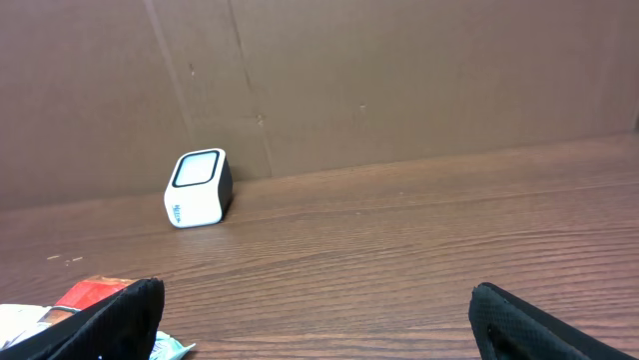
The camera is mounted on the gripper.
**Question:** State the lateral offset of the white barcode scanner with respect to the gripper tips. Report lengths in cm. Reply in plain English.
**Answer:** About 18.7cm to the left.

